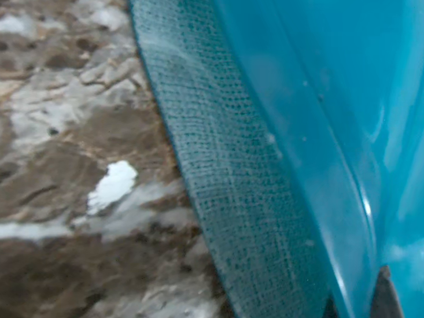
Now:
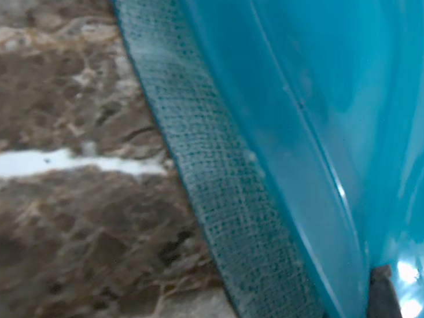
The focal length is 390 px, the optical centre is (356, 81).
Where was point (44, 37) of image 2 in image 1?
out of view
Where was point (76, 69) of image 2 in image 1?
out of view
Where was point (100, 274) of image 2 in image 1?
out of view
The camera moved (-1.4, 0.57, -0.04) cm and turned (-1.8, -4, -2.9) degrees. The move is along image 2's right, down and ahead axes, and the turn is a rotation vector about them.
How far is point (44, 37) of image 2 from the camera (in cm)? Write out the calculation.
Same point in image 1: out of view, so can't triangulate
Depth by eye ≈ 8.6 cm
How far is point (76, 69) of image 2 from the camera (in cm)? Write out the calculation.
Same point in image 1: out of view, so can't triangulate
Depth by eye ≈ 8.8 cm
